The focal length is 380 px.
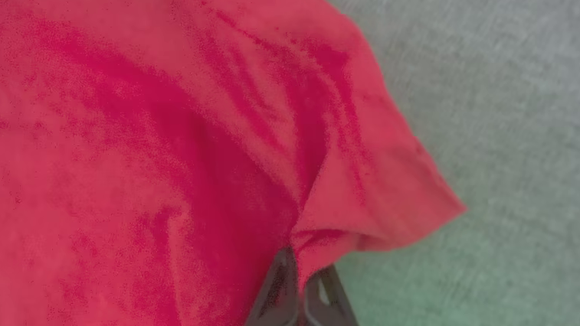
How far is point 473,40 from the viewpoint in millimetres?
119

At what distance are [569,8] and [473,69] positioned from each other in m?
0.035

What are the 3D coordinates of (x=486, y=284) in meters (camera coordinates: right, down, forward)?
(0.062, 0.038, 0.117)

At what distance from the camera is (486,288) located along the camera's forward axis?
11.7cm

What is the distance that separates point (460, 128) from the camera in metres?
0.118

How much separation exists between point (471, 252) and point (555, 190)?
1.30 inches

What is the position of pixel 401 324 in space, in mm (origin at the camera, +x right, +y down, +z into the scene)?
(36, 51, 117)

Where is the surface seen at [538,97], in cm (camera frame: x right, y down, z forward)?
(7.7, -2.0, 11.8)

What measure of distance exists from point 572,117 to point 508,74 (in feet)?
0.081

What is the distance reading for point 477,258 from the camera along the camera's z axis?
0.117m

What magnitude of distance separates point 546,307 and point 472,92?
0.073 m

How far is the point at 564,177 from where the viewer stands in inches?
4.61

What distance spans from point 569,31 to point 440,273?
8.6cm

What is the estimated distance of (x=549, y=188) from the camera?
0.117 meters

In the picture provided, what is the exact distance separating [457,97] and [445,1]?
0.030 m

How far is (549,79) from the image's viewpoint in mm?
118

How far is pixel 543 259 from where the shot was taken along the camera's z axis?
117 mm

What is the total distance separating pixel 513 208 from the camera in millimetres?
117
